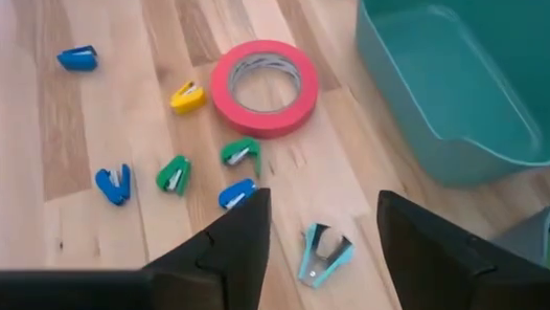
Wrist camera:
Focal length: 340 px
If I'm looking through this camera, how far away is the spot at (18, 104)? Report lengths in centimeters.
39.7 cm
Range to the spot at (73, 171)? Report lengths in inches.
14.4 in
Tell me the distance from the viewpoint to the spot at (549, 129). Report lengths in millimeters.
355 mm
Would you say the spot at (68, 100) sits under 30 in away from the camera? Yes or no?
yes
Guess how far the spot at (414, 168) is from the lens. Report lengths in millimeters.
360 mm
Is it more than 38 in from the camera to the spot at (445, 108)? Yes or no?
no
